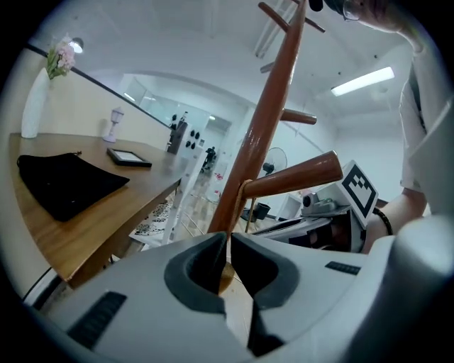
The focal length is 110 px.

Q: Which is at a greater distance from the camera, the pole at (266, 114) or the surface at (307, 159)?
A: the surface at (307, 159)
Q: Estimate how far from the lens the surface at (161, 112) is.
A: 10.6 feet, roughly.
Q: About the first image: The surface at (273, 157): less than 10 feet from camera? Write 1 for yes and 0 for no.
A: 1
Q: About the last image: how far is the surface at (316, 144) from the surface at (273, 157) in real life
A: About 4.9 feet.
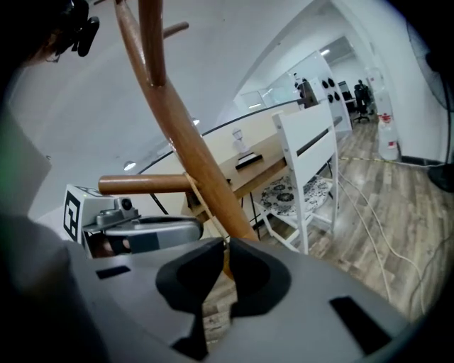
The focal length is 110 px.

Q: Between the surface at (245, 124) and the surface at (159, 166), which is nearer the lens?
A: The surface at (159, 166) is closer.
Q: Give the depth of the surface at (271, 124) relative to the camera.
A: Somewhere near 3.0 feet.
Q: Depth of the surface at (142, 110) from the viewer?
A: Around 8.1 feet.
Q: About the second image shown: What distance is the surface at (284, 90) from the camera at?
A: 9.4 feet.
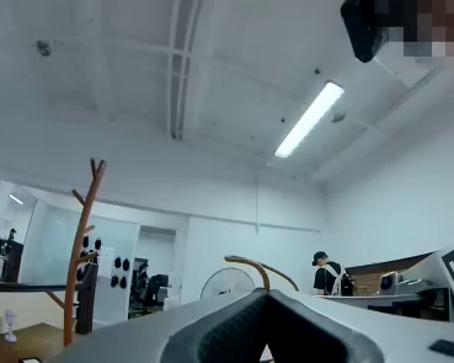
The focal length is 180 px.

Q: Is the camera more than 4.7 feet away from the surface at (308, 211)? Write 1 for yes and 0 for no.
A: 1
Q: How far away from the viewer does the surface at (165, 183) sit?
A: The surface at (165, 183) sits about 9.3 feet away.
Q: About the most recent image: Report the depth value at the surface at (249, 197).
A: Approximately 10.0 feet.
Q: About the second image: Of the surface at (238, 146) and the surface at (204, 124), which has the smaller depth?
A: The surface at (238, 146) is nearer.
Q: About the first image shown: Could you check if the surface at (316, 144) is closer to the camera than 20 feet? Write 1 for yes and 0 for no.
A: 1
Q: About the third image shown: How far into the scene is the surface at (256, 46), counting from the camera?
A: I'd say 6.0 feet.
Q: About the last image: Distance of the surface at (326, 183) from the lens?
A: About 11.1 feet.
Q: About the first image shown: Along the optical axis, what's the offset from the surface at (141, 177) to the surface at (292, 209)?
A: 7.2 feet more distance.
